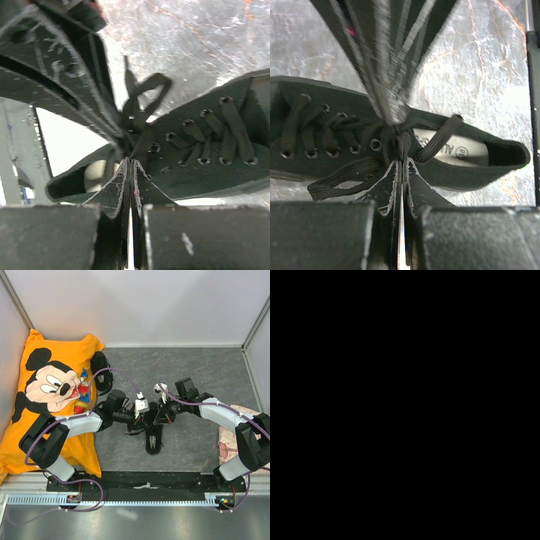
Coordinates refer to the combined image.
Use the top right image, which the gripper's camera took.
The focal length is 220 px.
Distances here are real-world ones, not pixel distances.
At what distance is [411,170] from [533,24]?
314 mm

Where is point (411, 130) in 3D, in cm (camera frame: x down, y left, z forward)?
(-0.3, -0.5, 17.3)

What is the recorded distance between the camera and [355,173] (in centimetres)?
15.6

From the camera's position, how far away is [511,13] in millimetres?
306

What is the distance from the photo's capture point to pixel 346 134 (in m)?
0.165

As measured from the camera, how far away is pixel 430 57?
10.20 inches

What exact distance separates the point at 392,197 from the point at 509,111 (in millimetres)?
228

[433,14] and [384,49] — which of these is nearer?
[384,49]

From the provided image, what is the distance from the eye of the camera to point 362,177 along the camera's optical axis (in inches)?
6.41

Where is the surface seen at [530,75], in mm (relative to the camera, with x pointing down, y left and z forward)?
(-78, -164, 284)

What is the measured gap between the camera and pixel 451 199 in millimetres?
222

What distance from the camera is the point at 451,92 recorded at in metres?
0.253

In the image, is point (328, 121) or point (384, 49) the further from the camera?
point (328, 121)

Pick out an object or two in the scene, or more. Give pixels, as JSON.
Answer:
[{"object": "black lace", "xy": [402, 143]}]

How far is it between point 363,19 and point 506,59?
25.7 centimetres

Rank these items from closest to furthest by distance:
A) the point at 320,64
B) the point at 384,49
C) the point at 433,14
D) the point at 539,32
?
the point at 384,49, the point at 433,14, the point at 320,64, the point at 539,32

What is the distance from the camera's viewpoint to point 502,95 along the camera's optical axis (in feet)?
0.877

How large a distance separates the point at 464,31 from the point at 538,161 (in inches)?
7.19
